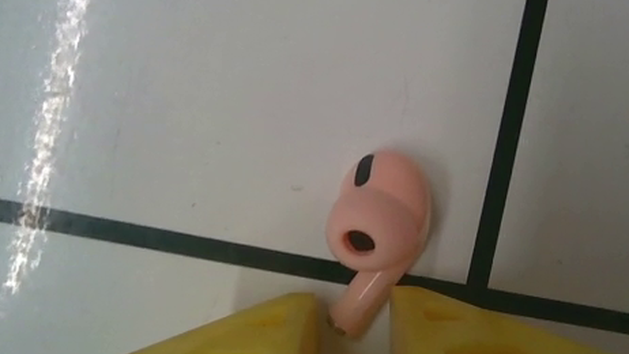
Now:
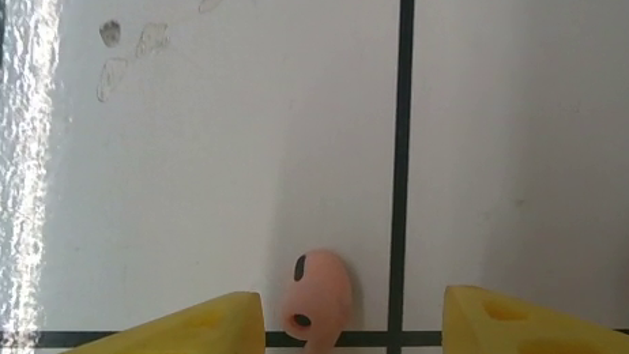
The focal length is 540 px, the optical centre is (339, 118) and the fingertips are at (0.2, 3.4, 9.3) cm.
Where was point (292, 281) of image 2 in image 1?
[351, 186]
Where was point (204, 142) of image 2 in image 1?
out of view
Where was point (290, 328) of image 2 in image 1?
[343, 252]
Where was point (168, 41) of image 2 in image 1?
out of view
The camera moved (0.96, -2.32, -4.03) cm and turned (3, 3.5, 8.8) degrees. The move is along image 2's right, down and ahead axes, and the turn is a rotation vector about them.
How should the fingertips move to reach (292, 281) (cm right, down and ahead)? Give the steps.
Same point in image 1: (351, 186)
Lens distortion: small
Without the rotation = (351, 186) rotated by (-3, -3.5, -8.8) degrees = (331, 215)
Parallax in y = 215 - 281 = -66 px
Pixels from centre = 215 - 118 = 97 px
Depth = (focal length * move down - pixels from centre * move ahead) / parallax = (540 * (-2.32) - 97 * (-4.03)) / (-66) = (-1252.8 - (-390.91)) / (-66) = -861.89 / (-66) = 13.1 cm
Right of the camera = (x - centre x) * depth / focal length = (292 - 339) * 13.1 / 540 = -1.1 cm
Down from the camera = (y - centre y) * depth / focal length = (281 - 118) * 13.1 / 540 = 4.0 cm
Offset = (right, down, depth) - fingertips = (-1.1, 4.0, 13.1) - (0.2, 3.4, 9.3) = (-1.3, 0.6, 3.8) cm
Is that point where the fingertips would close? no
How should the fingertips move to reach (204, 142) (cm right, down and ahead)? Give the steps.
Same point in image 1: out of view, so can't triangulate
Depth by eye: about 13.3 cm
Right of the camera = (x - centre x) * depth / focal length = (204 - 339) * 13.3 / 540 = -3.3 cm
Down from the camera = (y - centre y) * depth / focal length = (142 - 118) * 13.3 / 540 = 0.6 cm
Offset = (right, down, depth) - fingertips = (-3.3, 0.6, 13.3) - (0.2, 3.4, 9.3) = (-3.5, -2.8, 4.0) cm
Is that point where the fingertips would close? no
